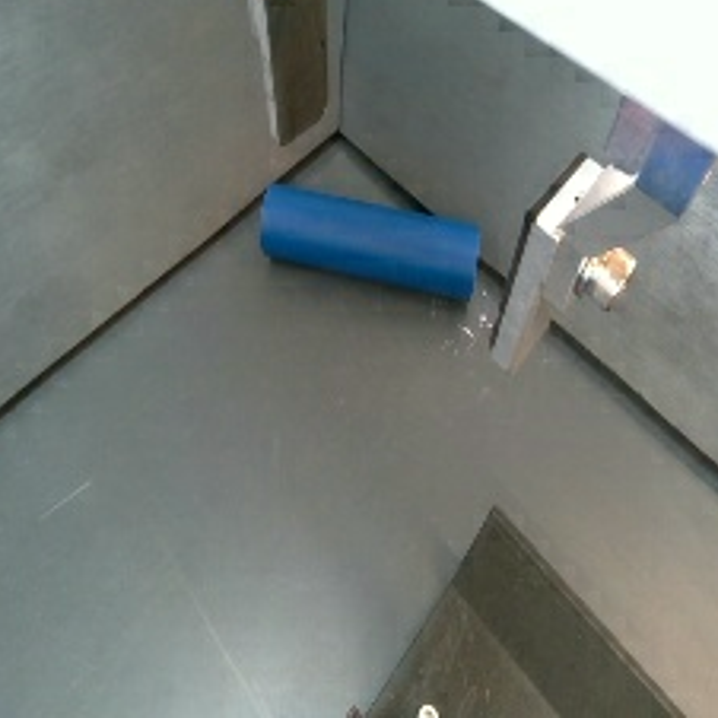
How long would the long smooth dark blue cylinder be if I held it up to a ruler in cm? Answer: Roughly 14.5 cm
